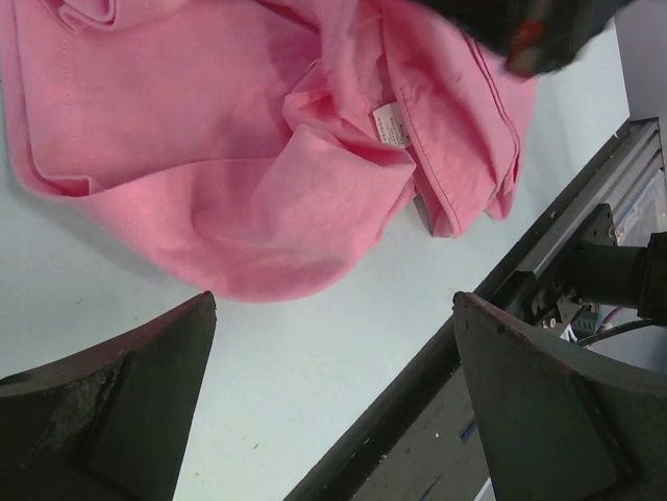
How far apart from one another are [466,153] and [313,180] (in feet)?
0.538

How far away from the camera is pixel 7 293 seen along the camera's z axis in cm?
16.4

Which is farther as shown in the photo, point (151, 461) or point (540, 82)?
point (540, 82)

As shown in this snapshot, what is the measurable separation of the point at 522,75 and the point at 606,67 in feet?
1.480

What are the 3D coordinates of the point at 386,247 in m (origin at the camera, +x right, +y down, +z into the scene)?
(0.035, -0.004, 0.289)

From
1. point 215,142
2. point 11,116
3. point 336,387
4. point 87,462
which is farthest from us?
point 336,387

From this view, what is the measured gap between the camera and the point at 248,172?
221 mm

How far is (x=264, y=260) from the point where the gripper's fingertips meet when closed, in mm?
64

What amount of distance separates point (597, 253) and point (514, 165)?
166 mm

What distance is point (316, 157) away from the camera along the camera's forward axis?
0.168m

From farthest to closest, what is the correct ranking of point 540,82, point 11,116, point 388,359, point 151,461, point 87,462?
point 540,82 > point 388,359 > point 11,116 > point 151,461 > point 87,462

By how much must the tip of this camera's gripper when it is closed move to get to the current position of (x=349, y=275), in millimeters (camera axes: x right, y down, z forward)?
(10, -4, 121)

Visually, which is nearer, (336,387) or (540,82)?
(336,387)

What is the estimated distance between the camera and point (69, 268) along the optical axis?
0.579ft

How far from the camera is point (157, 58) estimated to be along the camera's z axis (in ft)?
0.634

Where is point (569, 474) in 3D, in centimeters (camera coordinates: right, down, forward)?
(4.4, 4.2, 7.7)

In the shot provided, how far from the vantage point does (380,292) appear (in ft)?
0.943

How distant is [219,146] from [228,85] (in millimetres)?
33

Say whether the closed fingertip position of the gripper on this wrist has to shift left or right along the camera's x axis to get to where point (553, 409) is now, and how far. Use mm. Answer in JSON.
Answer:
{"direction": "right", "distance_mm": 45}

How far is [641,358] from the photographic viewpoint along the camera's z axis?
0.601 m

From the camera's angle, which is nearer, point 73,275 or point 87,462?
point 87,462

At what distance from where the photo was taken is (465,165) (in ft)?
0.963

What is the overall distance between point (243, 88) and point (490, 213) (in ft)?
0.781

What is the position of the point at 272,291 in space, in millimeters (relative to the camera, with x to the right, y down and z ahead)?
(-32, 19, 204)

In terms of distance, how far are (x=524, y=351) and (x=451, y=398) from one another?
26.6 cm

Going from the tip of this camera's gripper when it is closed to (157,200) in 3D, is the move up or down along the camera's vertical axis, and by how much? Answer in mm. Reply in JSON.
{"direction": "up", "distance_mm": 41}

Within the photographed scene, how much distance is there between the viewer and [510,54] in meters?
0.144
